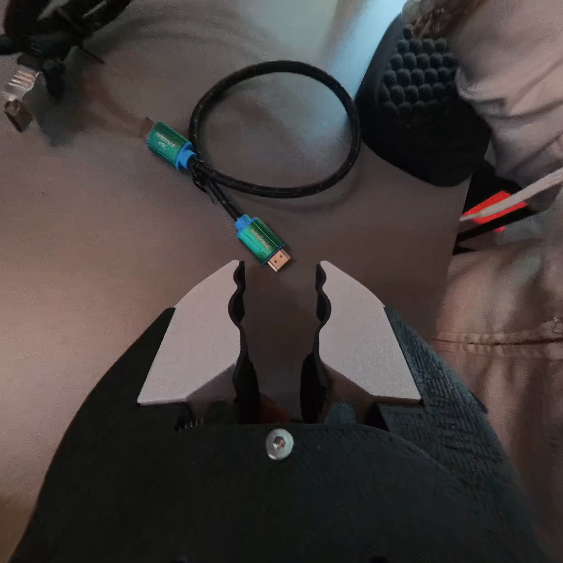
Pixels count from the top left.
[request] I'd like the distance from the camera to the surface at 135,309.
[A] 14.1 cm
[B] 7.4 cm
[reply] A
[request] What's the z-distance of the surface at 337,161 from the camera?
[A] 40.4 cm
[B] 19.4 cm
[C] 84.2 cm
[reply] B
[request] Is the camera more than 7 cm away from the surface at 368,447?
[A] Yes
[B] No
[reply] B
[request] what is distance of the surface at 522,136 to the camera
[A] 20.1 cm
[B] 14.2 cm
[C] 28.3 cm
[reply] A
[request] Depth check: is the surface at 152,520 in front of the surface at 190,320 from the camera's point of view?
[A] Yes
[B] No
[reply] A
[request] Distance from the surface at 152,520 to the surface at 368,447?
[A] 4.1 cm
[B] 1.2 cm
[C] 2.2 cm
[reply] A
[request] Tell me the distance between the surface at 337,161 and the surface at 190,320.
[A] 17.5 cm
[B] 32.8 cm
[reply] A
